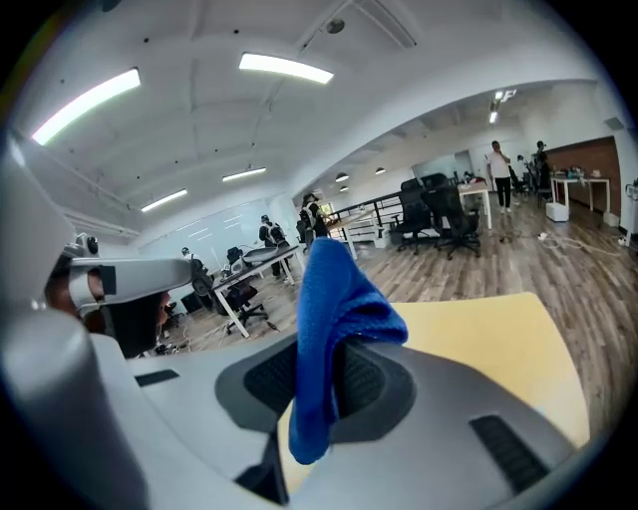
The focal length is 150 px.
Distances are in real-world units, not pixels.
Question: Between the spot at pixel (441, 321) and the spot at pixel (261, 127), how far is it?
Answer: 468 centimeters

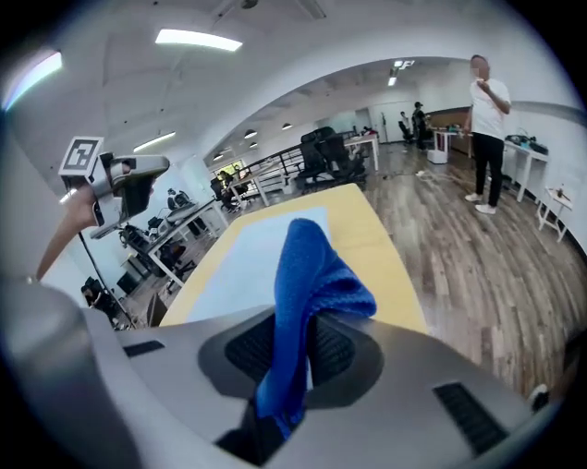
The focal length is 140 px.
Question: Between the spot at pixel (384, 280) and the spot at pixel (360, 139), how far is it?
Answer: 356 centimeters

